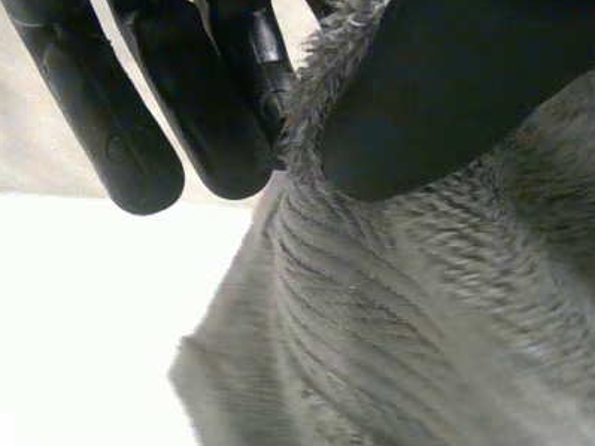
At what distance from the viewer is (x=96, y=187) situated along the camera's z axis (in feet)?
2.13

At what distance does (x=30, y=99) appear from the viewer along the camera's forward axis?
587 millimetres

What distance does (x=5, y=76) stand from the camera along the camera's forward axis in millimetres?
568

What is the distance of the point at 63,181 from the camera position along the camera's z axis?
629mm
